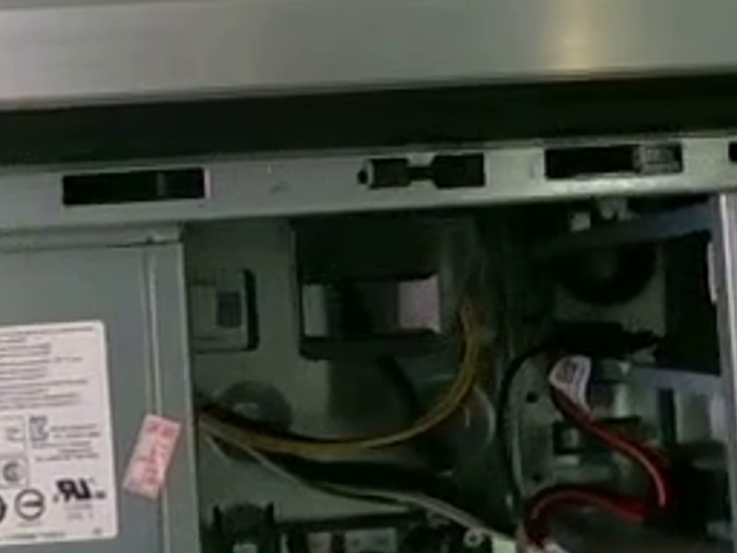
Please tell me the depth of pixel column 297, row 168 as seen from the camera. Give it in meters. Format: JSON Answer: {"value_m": 0.216}
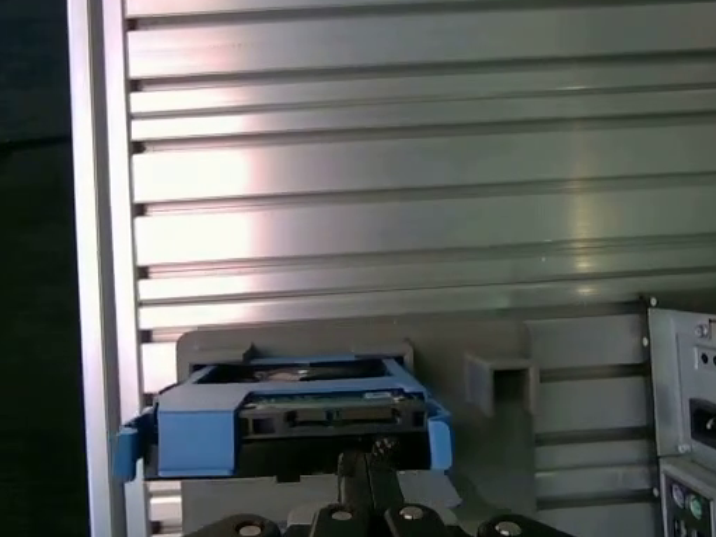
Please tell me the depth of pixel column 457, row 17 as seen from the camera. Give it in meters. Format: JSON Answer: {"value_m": 0.348}
